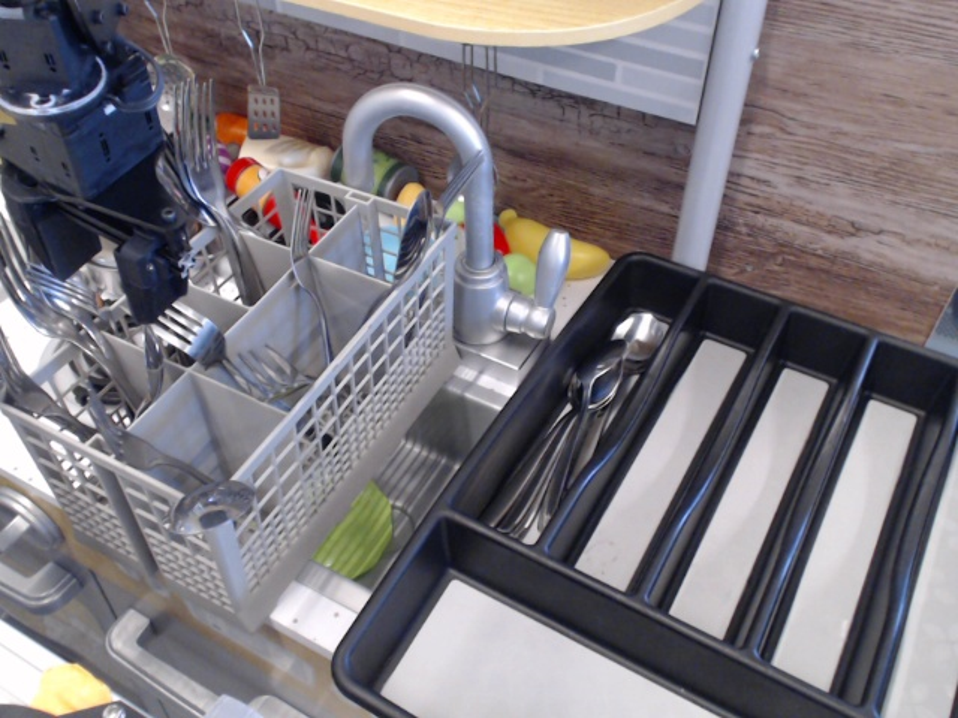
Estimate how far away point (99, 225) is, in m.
0.37
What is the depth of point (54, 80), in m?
0.32
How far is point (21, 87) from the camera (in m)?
0.32
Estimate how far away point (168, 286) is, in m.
0.40
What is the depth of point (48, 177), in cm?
35.5
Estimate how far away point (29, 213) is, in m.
0.38
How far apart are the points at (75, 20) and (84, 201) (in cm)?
7.3
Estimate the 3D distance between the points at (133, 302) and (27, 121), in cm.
8.3
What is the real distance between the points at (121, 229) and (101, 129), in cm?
4.3
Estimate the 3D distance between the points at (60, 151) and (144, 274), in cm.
5.5
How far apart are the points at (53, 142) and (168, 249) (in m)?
0.06
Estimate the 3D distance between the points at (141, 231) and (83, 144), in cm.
3.9
